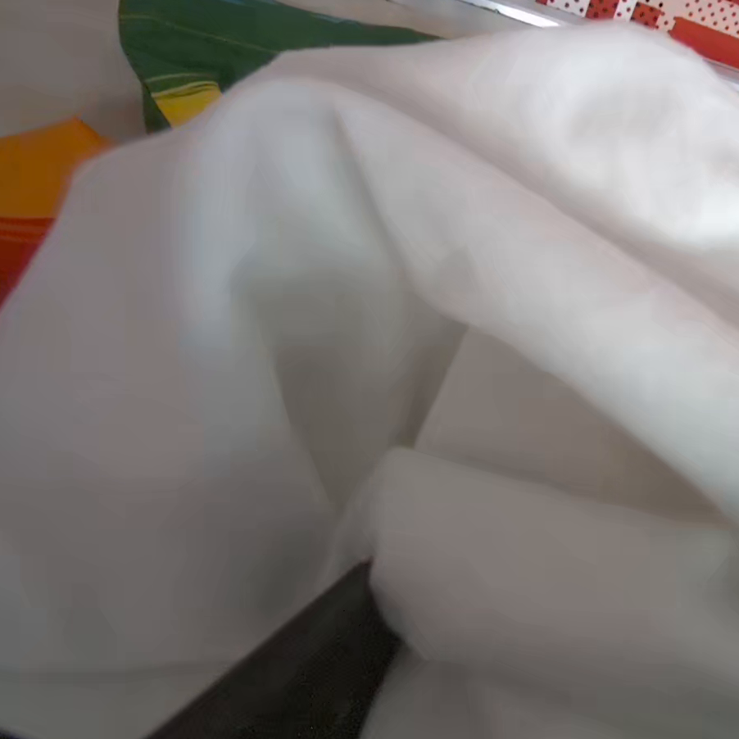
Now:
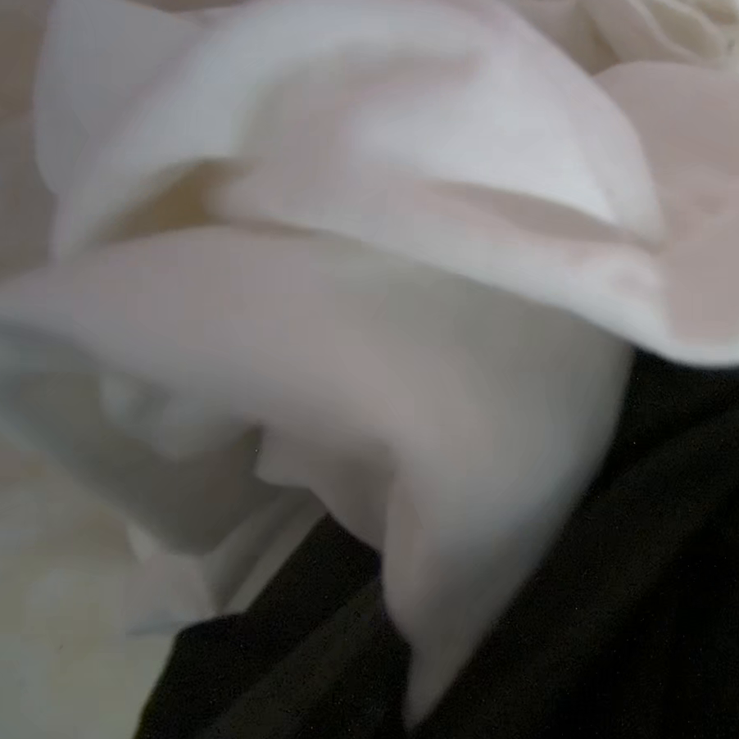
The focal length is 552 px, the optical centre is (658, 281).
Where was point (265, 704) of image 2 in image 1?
on the gripper
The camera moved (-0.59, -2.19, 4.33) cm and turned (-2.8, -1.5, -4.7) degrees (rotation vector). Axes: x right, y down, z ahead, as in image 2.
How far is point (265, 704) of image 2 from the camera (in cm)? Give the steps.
Match in image 1: it moves with the camera, so can't triangulate
Estimated depth ≈ 6.3 cm
